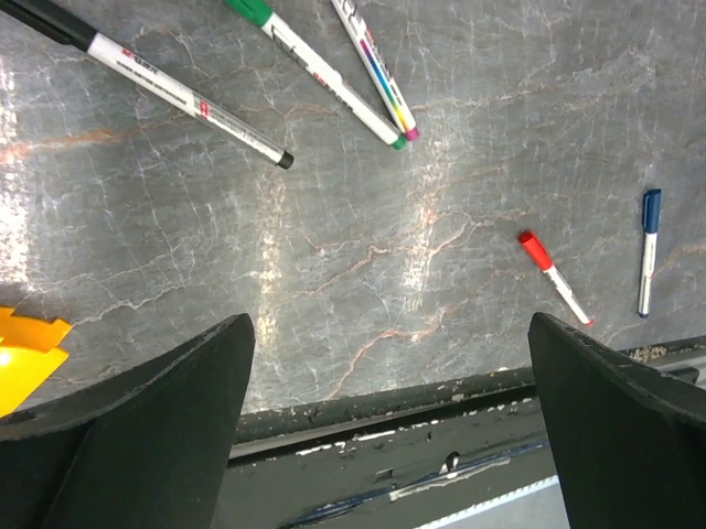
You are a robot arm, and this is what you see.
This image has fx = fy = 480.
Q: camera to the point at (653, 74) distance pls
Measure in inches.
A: 14.4
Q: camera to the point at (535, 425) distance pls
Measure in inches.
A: 18.0
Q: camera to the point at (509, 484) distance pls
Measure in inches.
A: 18.5
